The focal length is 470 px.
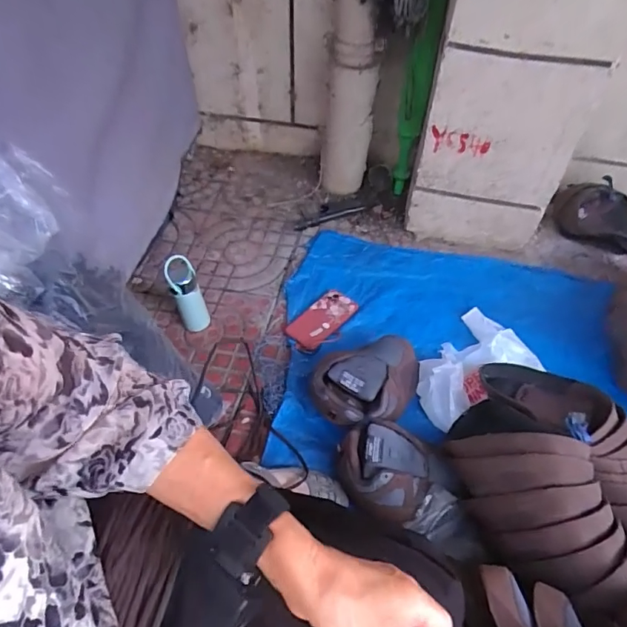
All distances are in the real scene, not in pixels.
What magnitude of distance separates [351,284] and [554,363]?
48.3 cm

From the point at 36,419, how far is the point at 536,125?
97.4 cm

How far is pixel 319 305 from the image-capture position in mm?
1027

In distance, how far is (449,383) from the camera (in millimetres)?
830

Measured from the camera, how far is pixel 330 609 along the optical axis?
0.276 meters

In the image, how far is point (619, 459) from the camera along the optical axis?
67.1cm

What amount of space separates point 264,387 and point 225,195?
70.8cm

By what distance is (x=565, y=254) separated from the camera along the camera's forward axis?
3.848ft

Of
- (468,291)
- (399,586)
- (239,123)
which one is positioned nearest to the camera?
(399,586)

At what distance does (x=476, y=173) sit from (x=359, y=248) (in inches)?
12.63

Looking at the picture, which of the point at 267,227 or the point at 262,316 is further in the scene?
the point at 267,227

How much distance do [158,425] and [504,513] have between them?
0.504 meters

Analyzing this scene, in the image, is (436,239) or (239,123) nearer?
(436,239)

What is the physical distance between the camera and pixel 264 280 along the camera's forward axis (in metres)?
1.094

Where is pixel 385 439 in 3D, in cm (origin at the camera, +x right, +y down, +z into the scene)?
(11.3, 19.5, 71.8)

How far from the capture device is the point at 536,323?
107.3 cm

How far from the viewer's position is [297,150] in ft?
4.666

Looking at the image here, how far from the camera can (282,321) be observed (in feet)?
3.298

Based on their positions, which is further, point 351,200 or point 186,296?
point 351,200

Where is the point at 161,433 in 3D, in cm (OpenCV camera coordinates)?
(-10.1, 8.0, 31.3)

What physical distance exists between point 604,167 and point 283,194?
2.821 feet

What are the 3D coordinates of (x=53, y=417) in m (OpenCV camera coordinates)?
(-0.163, 0.065, 0.296)

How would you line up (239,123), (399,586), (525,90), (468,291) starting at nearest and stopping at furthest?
(399,586)
(525,90)
(468,291)
(239,123)
